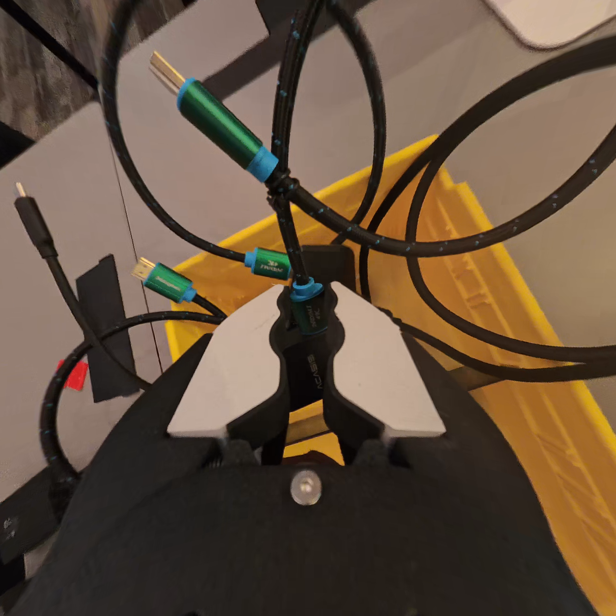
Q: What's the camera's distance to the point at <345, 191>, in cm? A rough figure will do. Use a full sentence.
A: In this image, the depth of the point at <345, 191> is roughly 17 cm.
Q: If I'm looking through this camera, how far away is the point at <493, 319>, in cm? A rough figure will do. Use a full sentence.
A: Seen from the camera, the point at <493, 319> lies at a depth of 16 cm.
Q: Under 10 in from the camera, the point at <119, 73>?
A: nope
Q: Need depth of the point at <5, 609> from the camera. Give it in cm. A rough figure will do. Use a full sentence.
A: The depth of the point at <5, 609> is 27 cm.
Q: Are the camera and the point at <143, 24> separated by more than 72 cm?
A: yep
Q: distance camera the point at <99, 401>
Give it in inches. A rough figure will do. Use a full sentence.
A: The point at <99, 401> appears at a camera distance of 13 in.
